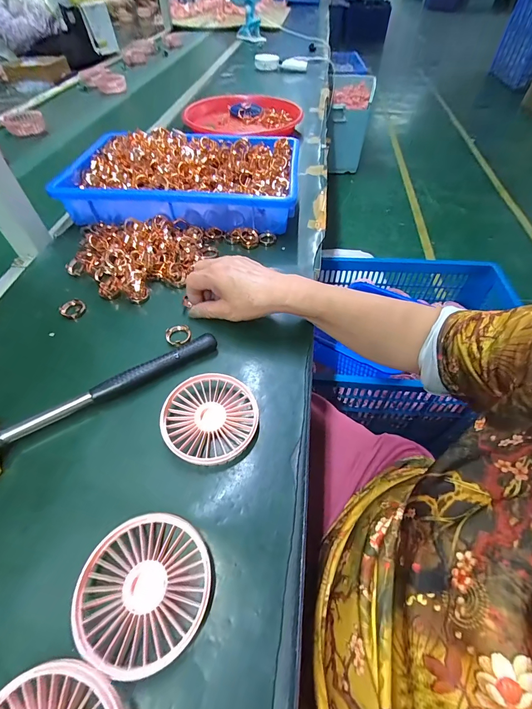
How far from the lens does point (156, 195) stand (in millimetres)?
447

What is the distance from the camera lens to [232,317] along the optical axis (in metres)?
0.351

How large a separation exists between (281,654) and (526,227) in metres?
2.294

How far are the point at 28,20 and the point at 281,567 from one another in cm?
182.8

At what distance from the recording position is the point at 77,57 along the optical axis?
111.6cm

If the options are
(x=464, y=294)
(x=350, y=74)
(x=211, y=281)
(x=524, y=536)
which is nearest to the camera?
(x=524, y=536)

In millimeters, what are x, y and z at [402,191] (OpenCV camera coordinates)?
(894, -1069, 2064)

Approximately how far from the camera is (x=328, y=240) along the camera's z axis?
5.959ft

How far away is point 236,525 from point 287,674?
9.4cm

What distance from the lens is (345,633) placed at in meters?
0.253

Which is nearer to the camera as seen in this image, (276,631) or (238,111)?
(276,631)

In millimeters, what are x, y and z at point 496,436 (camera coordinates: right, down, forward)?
(173, 61, 236)

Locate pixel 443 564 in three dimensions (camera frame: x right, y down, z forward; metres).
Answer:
(0.115, 0.136, 0.204)

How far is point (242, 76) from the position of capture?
3.548 ft

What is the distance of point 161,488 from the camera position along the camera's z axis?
0.897 feet

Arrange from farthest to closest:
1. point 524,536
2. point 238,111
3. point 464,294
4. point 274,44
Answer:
point 274,44 > point 464,294 > point 238,111 > point 524,536

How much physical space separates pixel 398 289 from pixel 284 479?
3.139 ft

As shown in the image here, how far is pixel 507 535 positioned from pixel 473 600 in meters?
0.042

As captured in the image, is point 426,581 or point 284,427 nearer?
point 426,581

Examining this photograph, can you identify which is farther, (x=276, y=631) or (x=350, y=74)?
(x=350, y=74)

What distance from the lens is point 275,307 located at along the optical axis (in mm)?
335

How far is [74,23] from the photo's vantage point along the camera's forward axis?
42.65 inches

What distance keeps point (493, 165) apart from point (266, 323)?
2.698 m
